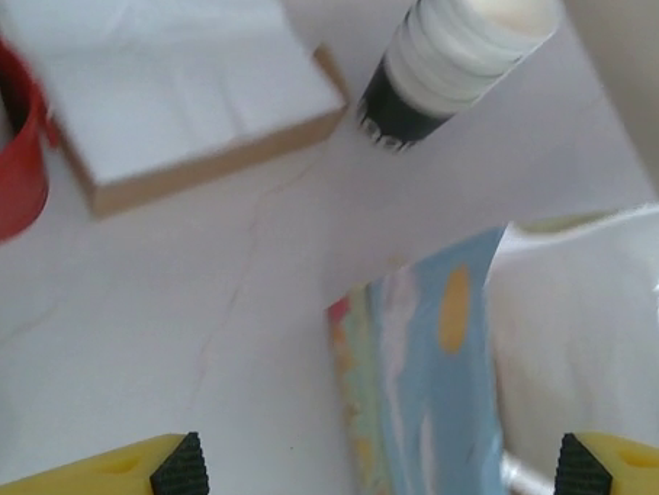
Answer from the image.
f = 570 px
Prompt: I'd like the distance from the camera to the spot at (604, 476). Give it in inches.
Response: Looks like 2.9 inches.

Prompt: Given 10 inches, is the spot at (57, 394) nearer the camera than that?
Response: no

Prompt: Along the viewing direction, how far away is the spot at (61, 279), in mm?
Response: Estimated at 398 millimeters.

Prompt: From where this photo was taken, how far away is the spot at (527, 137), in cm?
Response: Around 59.9 centimeters.

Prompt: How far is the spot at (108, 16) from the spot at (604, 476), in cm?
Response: 44.8 centimeters or so.

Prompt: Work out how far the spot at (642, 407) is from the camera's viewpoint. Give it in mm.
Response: Roughly 248 millimeters.

